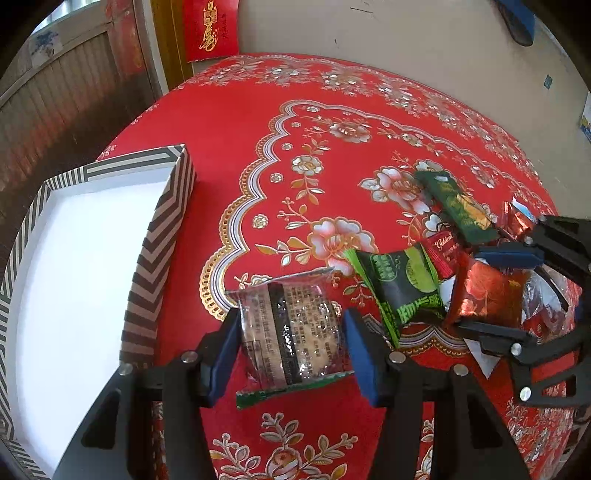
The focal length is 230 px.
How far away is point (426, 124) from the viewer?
255 mm

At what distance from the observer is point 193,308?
0.414 ft

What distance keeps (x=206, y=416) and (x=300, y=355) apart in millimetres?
70

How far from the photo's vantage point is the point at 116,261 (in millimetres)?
133

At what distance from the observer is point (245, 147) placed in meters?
0.195

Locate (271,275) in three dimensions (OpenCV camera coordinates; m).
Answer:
(-0.013, 0.013, 0.139)

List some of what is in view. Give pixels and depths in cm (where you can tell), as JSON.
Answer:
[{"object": "red floral tabletop", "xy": [296, 155], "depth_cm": 19.1}, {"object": "clear-wrapped biscuit packet", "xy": [294, 332]}, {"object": "striped box", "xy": [155, 236], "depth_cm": 11.3}]

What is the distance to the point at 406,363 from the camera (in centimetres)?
6.9

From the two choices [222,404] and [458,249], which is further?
[458,249]

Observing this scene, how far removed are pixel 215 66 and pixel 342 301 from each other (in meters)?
0.516

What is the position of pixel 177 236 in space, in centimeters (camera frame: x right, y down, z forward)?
(-8.0, -1.3, 14.5)

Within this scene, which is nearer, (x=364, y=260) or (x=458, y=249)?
(x=364, y=260)

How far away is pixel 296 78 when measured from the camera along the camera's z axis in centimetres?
29.4

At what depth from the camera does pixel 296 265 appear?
0.468 feet

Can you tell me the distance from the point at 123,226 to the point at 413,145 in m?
0.311

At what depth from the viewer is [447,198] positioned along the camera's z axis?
16.0cm

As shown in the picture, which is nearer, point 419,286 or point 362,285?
point 419,286
